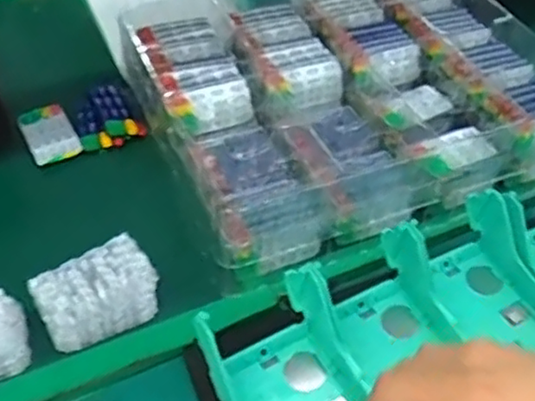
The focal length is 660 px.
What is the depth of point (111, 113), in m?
0.555
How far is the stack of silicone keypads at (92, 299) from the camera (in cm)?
42.3
